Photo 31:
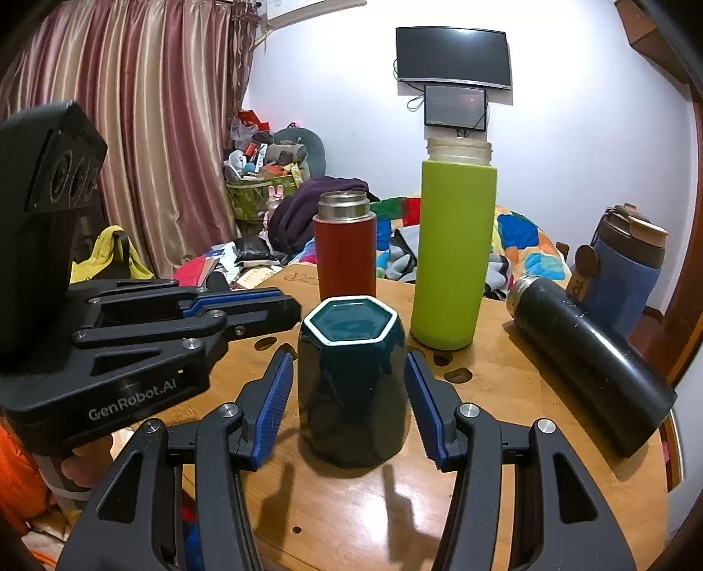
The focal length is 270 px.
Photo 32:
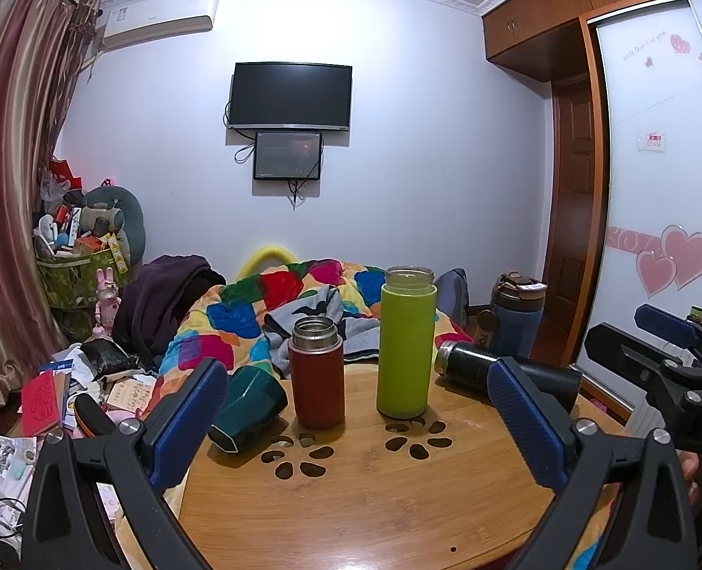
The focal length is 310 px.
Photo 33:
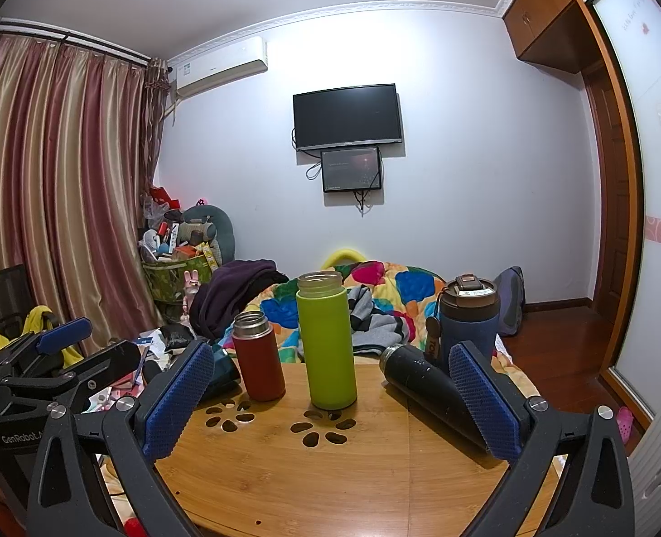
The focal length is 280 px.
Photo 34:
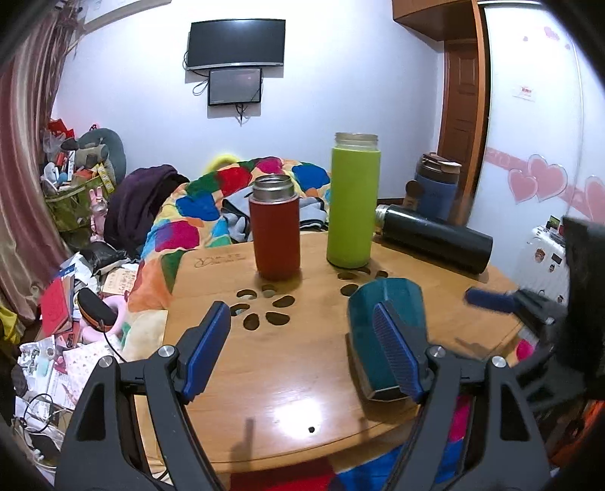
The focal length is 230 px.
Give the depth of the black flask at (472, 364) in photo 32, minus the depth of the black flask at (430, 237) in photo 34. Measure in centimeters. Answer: 6.7 cm
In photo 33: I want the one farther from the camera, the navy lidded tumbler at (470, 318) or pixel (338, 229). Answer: pixel (338, 229)
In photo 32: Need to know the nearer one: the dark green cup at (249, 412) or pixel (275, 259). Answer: the dark green cup at (249, 412)
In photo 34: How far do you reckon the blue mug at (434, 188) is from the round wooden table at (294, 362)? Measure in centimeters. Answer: about 33.8 cm
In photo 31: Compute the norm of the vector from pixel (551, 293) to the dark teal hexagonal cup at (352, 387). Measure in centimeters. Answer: about 21.2 cm
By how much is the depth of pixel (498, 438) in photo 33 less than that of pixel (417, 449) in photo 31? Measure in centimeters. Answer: 8.4 cm
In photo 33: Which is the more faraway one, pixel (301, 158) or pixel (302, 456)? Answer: pixel (301, 158)
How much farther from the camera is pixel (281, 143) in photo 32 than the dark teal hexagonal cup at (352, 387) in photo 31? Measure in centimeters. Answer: 158.5 cm
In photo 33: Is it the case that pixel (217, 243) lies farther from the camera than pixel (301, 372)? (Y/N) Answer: Y
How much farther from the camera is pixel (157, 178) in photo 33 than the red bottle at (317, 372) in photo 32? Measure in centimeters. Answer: 184.7 cm
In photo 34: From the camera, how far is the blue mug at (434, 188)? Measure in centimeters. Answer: about 34.0 cm
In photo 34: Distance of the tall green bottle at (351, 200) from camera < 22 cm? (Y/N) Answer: N
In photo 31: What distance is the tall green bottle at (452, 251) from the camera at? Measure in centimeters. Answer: about 19.7 cm
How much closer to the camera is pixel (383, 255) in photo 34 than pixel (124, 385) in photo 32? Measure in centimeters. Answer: 27.6 cm
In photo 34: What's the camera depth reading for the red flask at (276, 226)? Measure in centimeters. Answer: about 26.3 cm
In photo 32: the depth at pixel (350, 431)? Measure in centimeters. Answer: about 34.4 cm
